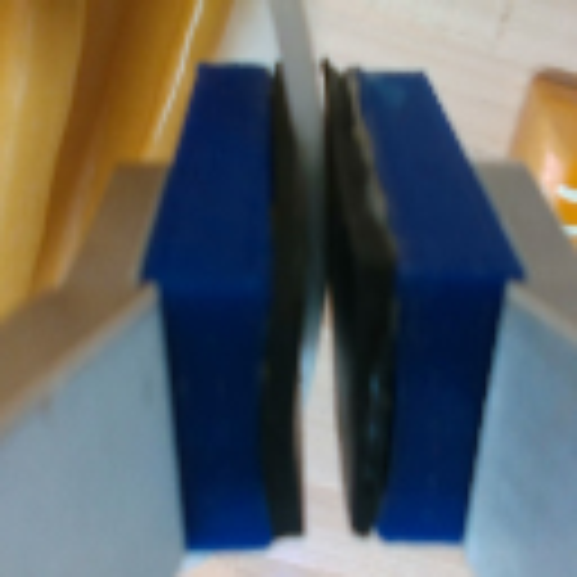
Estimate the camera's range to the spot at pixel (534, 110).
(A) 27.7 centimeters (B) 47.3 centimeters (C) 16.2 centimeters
A
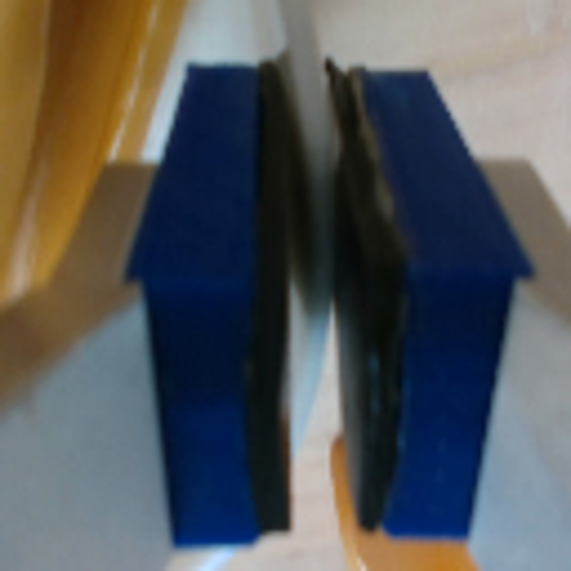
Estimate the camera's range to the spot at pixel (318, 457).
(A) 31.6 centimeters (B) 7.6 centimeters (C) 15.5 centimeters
C
